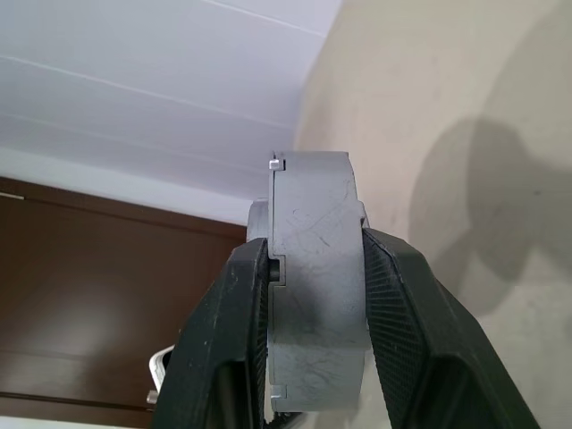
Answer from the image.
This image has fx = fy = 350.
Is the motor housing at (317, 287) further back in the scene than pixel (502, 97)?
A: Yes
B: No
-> B
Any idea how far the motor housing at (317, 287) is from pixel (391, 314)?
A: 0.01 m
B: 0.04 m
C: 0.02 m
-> C
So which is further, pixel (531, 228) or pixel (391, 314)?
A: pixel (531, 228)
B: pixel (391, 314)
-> A
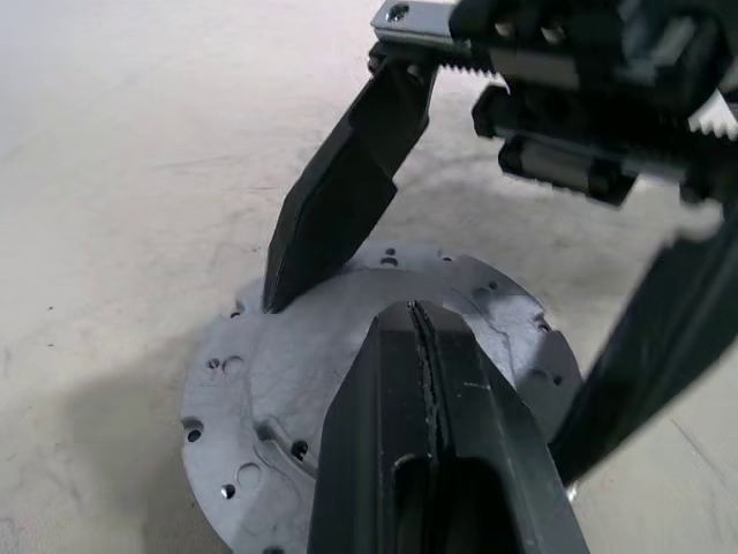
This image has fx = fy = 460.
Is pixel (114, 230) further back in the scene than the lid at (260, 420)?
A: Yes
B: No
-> A
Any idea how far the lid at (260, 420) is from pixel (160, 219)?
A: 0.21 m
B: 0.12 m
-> B
